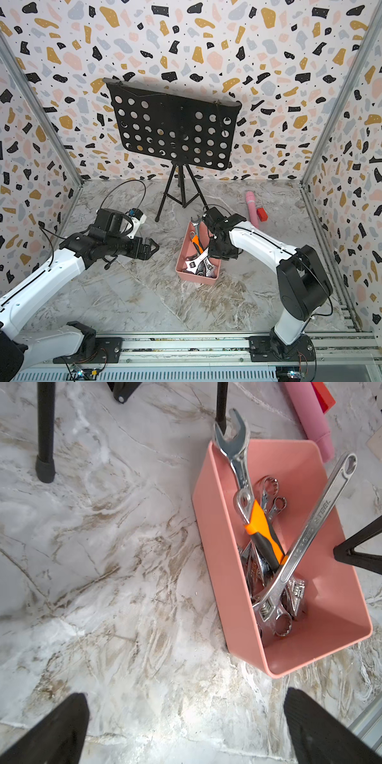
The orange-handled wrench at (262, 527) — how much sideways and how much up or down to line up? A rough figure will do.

0.08 m right / 0.03 m up

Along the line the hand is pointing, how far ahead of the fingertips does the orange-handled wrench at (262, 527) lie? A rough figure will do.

0.16 m

